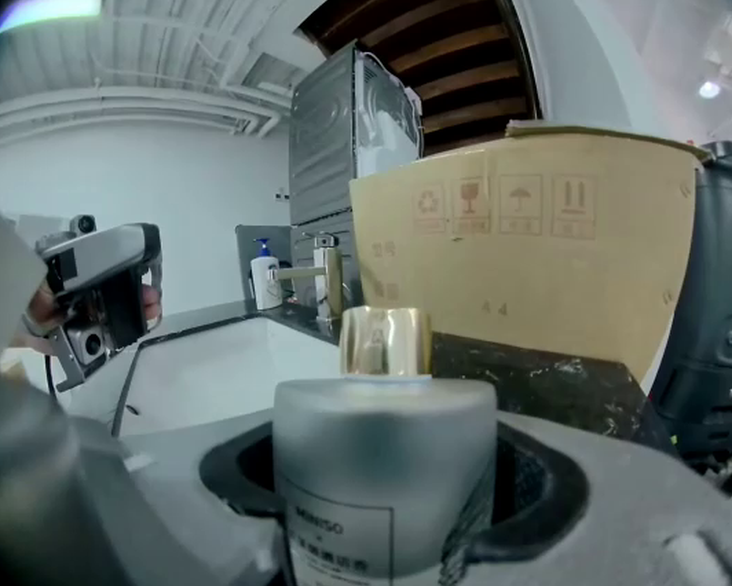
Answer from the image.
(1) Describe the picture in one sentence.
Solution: A frosted bottle with a gold cap sits between the gripper's black fingers, in front of a white sink with a tap, a soap pump bottle and a large cardboard box.
(2) From where this photo was taken, how far away is point (x=340, y=253) (cm)?
Solution: About 42.4 cm from the camera.
(3) I'd like the distance from the camera to the frosted bottle located at (x=384, y=427). Report lengths in cm.
Solution: The camera is 6.1 cm from the frosted bottle located at (x=384, y=427).
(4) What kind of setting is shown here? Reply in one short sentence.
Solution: It is an indoor sink area with a dark countertop and white walls.
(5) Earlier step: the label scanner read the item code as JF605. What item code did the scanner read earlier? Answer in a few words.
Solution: Item code JF605
(6) What's the z-distance of point (x=520, y=295) from the camera (cm)?
Solution: Depth: 21.7 cm.
(7) Tell me the distance from the viewpoint to point (x=346, y=428). Report lengths in cm.
Solution: Somewhere near 6.2 cm.
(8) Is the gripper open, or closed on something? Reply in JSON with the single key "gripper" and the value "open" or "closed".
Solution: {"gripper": "closed"}
